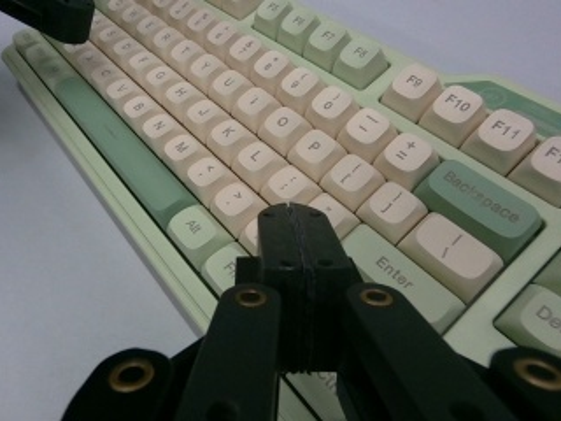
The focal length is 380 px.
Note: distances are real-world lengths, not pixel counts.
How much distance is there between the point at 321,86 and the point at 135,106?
0.289ft

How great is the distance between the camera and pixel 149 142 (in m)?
0.17

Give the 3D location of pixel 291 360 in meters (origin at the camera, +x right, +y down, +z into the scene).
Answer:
(0.002, 0.029, 0.074)

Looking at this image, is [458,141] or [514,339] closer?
[514,339]

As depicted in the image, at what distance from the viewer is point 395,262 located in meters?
0.12

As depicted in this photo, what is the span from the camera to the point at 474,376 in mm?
50

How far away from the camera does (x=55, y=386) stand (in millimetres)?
142

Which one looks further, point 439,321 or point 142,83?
point 142,83

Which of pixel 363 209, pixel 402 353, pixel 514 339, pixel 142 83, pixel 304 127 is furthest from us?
pixel 142 83

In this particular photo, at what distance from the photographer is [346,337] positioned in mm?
69

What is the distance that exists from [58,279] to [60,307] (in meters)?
0.01

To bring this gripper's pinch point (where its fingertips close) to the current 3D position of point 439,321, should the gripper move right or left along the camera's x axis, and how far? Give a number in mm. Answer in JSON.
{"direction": "right", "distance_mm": 45}

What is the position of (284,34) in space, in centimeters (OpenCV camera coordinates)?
(0.2, -8.5, 18.3)

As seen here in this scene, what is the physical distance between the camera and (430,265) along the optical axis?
0.405 ft

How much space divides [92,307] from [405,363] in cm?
14.6

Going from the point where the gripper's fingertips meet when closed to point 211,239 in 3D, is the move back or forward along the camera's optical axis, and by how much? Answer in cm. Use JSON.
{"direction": "forward", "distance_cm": 2.5}

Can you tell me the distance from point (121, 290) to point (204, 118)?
8.3 centimetres

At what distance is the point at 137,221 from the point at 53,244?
0.06 m

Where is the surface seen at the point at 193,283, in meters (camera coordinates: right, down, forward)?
(-0.031, 0.026, 0.135)

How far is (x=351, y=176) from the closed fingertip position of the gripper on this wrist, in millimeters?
42

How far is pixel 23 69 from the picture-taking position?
0.22m

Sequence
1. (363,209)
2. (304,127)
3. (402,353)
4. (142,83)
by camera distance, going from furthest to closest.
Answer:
(142,83)
(304,127)
(363,209)
(402,353)

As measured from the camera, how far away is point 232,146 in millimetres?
157

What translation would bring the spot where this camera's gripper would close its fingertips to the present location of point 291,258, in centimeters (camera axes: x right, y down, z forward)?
(0.1, 0.3, -3.8)

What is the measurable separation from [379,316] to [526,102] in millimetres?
131

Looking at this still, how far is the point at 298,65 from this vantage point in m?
0.18

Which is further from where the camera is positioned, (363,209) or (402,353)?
(363,209)
